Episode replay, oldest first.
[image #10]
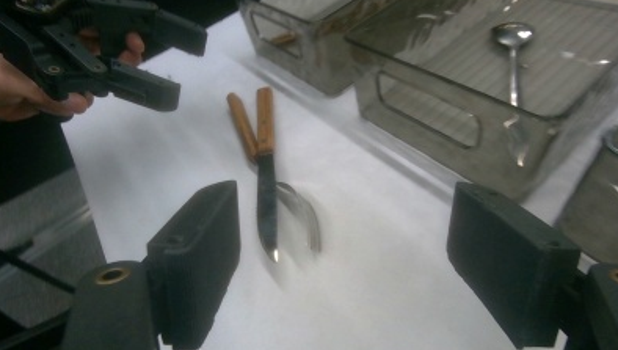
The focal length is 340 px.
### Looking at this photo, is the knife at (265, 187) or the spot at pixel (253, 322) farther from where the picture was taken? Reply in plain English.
The knife at (265, 187) is further.

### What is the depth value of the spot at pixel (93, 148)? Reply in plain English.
36.6cm, roughly.

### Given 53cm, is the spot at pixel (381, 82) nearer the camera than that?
yes

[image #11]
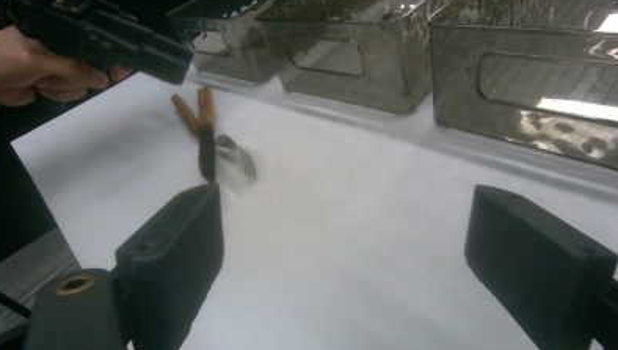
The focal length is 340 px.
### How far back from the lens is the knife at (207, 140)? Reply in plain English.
It's about 30.2cm away.

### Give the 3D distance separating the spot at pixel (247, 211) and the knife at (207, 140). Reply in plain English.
approx 9.1cm

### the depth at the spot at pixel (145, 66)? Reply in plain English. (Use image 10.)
About 45.8cm.

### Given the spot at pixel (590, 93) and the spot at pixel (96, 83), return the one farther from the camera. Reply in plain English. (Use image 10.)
The spot at pixel (96, 83) is further away.

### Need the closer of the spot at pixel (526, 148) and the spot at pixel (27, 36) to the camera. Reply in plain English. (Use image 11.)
I'd say the spot at pixel (526, 148).

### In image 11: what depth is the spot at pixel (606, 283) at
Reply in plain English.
Looks like 6.3cm.

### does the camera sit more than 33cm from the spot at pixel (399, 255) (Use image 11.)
no

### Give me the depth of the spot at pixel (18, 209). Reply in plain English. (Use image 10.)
That's 128.5cm.

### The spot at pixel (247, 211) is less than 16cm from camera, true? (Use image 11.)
no

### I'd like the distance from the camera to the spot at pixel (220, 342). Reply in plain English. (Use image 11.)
Somewhere near 17.9cm.

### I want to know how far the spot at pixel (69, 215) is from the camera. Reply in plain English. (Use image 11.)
Somewhere near 30.3cm.

